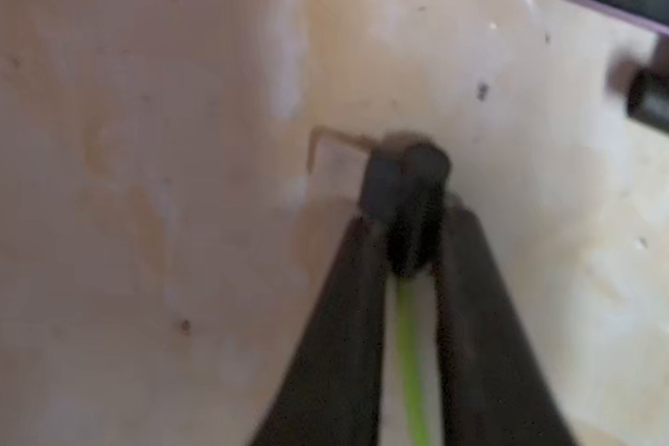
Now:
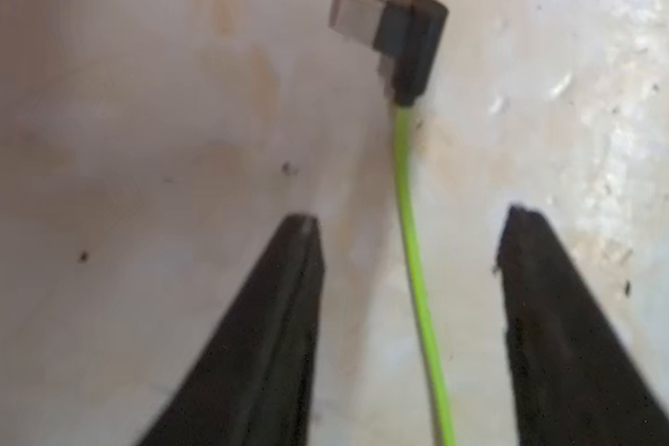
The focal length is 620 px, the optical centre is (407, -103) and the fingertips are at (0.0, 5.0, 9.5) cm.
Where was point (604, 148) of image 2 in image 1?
[574, 315]
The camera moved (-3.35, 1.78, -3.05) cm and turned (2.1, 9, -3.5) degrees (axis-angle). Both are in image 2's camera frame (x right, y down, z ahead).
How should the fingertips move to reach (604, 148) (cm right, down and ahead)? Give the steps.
In image 1: (574, 315)
Lens distortion: small
With the camera's turn undone = (574, 315) rotated by (-2.1, -9, 3.5) degrees = (450, 344)
Disparity in y = 344 - 148 = 196 px
Pixels from centre = 344 - (-103) = 447 px
Depth = (focal length × move down - pixels from centre × move ahead) / disparity = (620 × 1.78 - 447 × (-3.05)) / 196 = (1103.6 - (-1363.35)) / 196 = 2466.95 / 196 = 12.6 cm
Right of the camera ≈ 4.0 cm
Down from the camera ≈ 4.8 cm
Offset = (right, down, depth) - fingertips = (4.0, 4.8, 12.6) - (0.0, 5.0, 9.5) = (4.0, -0.2, 3.1) cm
If I closed now, would that point be between the fingertips? no
